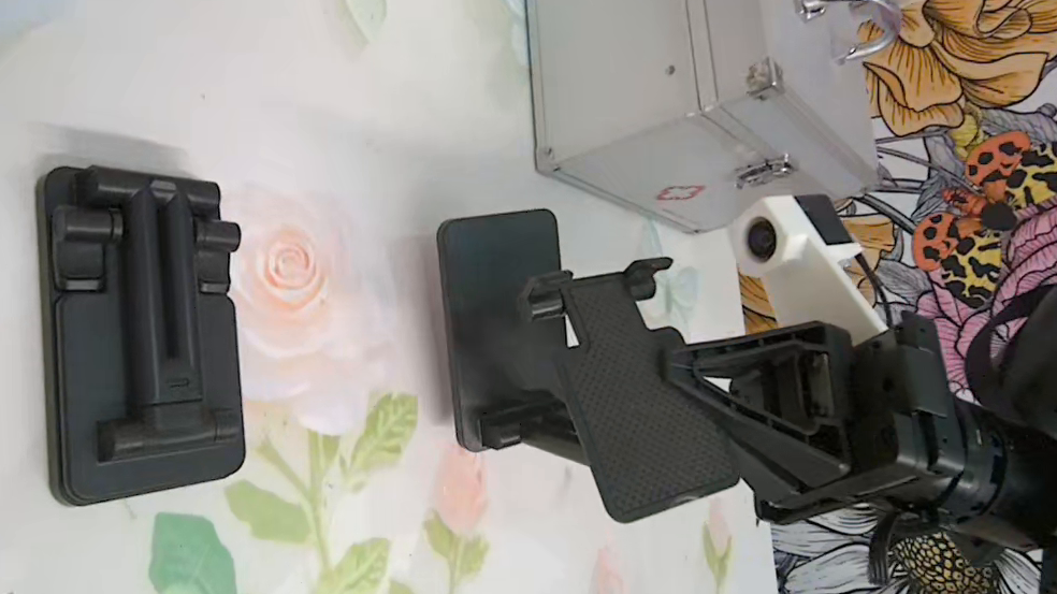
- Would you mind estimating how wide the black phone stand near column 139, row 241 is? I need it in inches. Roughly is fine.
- Best guess: 3in.
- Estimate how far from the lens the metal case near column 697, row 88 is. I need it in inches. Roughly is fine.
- It's 17in away.
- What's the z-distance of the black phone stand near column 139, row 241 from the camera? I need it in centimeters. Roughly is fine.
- The camera is 26cm from the black phone stand near column 139, row 241.
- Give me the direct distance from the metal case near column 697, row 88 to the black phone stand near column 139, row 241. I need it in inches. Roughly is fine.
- ~13in
